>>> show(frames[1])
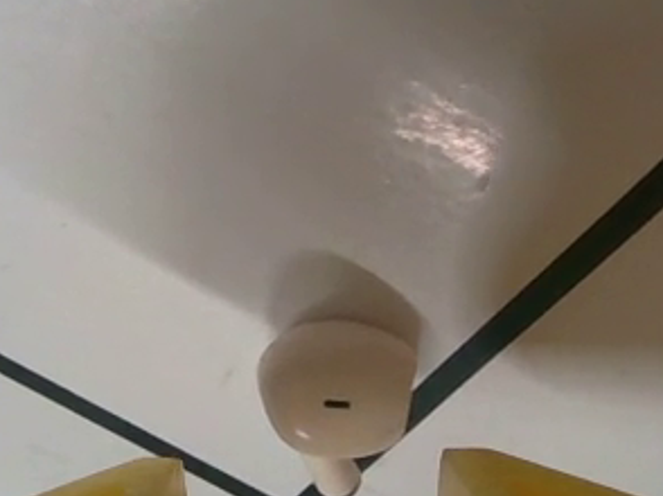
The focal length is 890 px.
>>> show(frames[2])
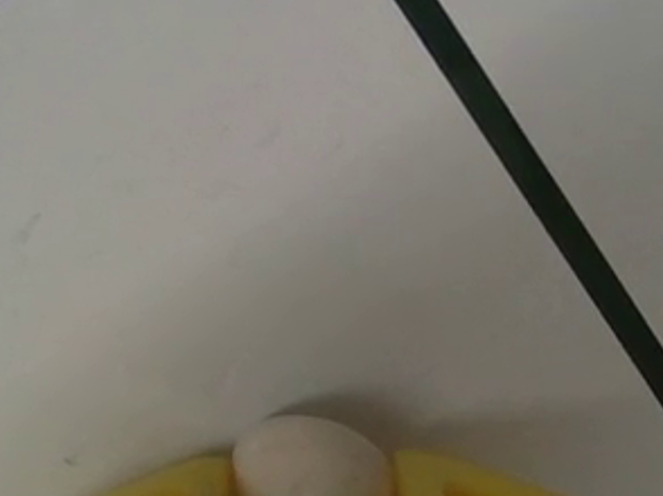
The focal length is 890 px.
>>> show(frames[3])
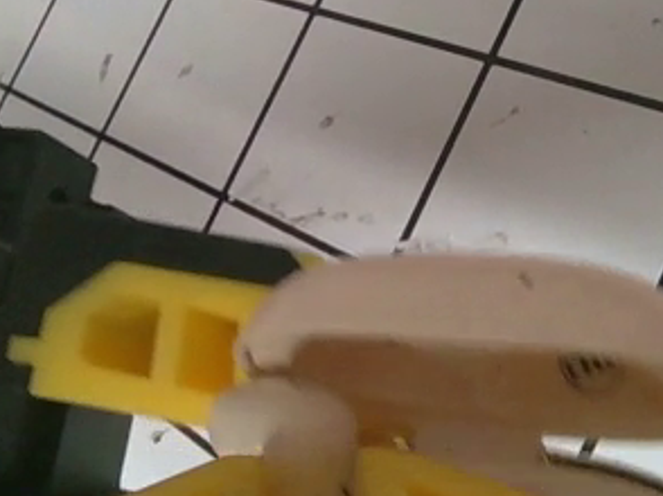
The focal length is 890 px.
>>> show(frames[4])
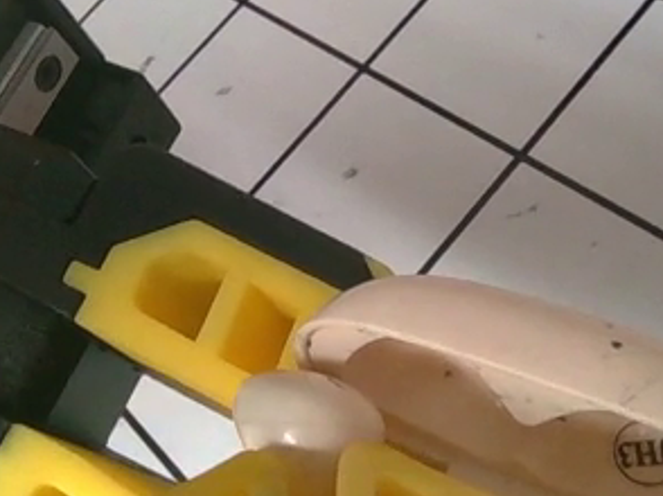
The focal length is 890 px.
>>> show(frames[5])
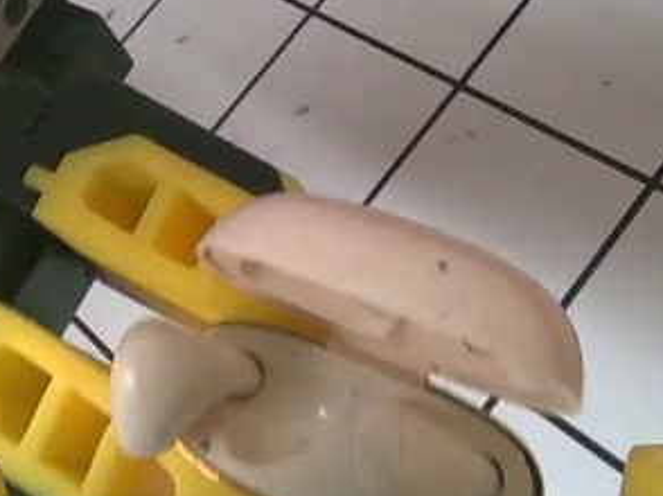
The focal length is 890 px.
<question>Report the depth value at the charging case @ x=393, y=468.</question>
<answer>About 11.4 centimeters</answer>
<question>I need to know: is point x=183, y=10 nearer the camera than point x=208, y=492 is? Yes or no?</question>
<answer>No</answer>
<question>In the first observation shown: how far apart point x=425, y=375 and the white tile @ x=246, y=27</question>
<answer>About 4.9 centimeters</answer>
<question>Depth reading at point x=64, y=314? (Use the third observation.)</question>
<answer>About 13.2 centimeters</answer>
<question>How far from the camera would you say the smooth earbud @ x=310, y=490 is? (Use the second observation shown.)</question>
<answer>About 8.6 centimeters</answer>
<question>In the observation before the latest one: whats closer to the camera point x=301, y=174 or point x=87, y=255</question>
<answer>Point x=87, y=255</answer>
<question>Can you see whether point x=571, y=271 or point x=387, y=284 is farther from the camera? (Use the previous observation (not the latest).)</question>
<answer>Point x=571, y=271</answer>
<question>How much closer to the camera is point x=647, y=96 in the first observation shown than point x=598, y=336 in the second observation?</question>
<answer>2.3 centimeters</answer>
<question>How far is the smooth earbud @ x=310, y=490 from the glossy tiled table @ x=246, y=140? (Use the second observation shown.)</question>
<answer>About 3.4 centimeters</answer>
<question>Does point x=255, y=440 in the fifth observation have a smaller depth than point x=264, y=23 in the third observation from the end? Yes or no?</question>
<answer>Yes</answer>
